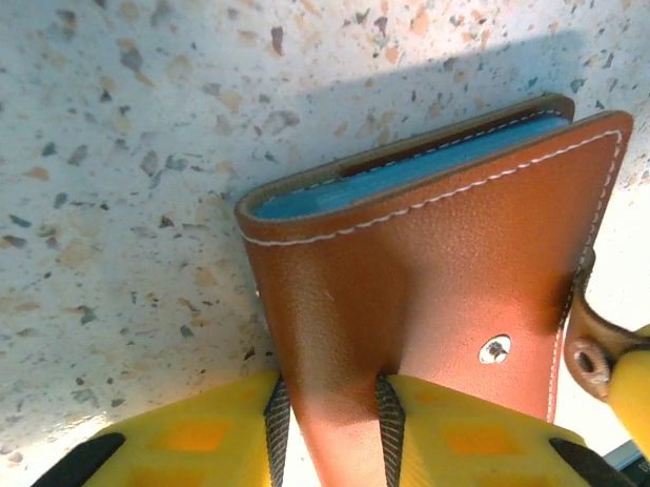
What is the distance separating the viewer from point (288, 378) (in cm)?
8.0

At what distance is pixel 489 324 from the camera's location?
9.0 cm

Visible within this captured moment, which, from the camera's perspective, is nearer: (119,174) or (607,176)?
(119,174)

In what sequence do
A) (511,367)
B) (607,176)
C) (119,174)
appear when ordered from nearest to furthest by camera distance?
(119,174)
(607,176)
(511,367)

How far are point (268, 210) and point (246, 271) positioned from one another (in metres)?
0.017

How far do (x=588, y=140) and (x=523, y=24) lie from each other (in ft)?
0.084

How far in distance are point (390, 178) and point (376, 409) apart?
2.04 inches

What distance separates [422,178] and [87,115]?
49 mm

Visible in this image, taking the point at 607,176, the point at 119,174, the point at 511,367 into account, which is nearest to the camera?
the point at 119,174

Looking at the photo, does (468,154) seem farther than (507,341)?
No

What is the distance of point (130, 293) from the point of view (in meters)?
0.068

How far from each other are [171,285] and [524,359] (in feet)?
0.282

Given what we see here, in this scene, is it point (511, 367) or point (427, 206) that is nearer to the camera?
point (427, 206)

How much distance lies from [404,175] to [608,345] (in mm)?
55

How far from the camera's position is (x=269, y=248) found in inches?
2.43

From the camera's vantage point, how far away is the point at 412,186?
0.064 metres

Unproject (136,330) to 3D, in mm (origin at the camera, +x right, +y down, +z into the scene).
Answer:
(-33, 15, 72)

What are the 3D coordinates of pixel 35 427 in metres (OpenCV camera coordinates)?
(-0.051, 0.033, 0.073)

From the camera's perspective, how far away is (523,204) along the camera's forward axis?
75mm

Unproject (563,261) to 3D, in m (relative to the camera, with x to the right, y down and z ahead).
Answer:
(0.053, 0.004, 0.089)

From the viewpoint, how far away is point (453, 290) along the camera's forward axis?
0.079 metres

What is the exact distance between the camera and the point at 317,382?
0.078 meters

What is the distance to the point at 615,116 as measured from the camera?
0.073 meters
